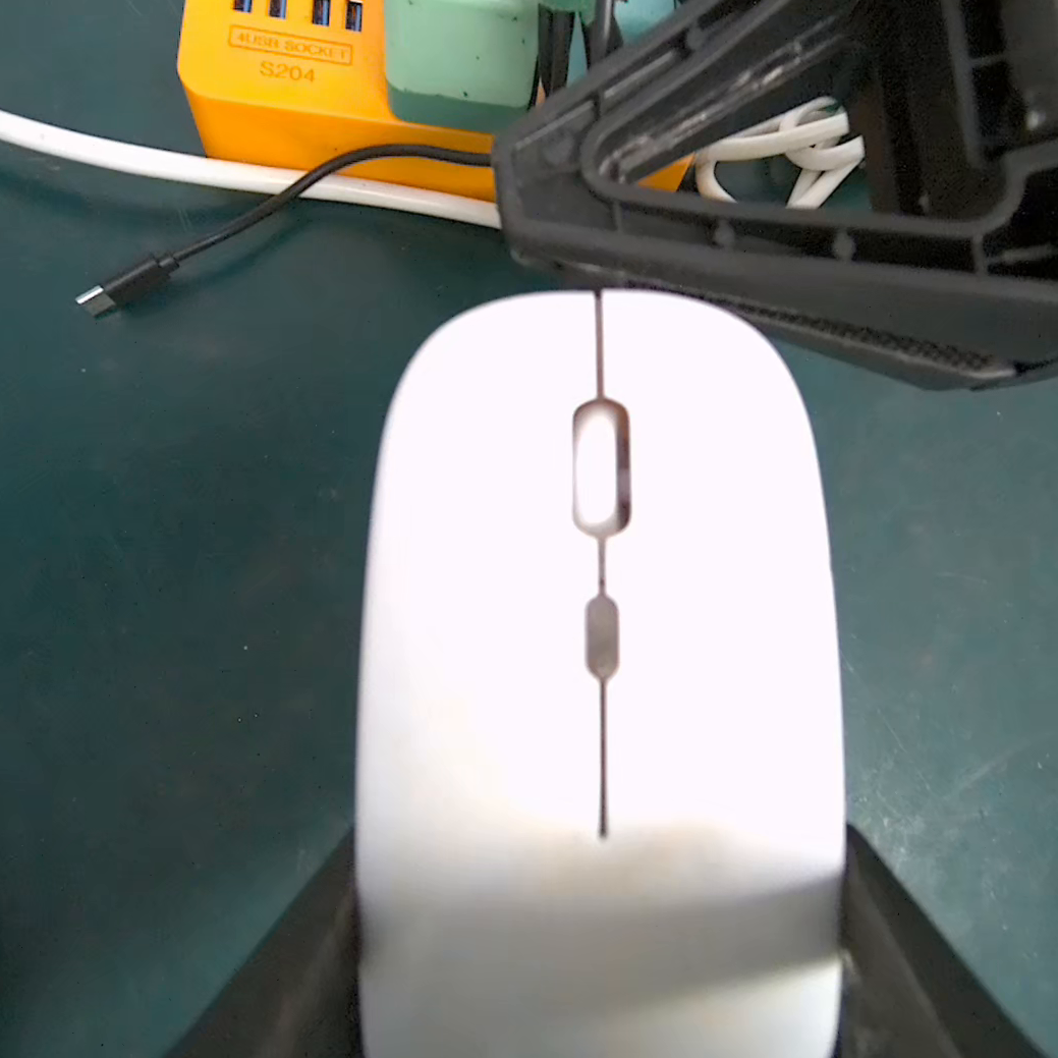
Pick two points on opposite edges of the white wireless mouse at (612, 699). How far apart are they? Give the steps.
Actual size ~ 5.5 cm
Opposite edges: (359, 699), (840, 699)
Size in pixels = 840 - 359 = 481 px
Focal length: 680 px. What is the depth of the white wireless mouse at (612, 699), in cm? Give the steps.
Distance = focal length * actual size / size in pixels = 680 * 5.5 / 481 = 7.8 cm
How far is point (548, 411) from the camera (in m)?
0.082
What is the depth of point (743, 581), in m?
0.081
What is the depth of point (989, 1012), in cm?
6.6
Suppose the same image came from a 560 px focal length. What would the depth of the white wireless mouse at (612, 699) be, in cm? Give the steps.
Distance = focal length * actual size / size in pixels = 560 * 5.5 / 481 = 6.4 cm
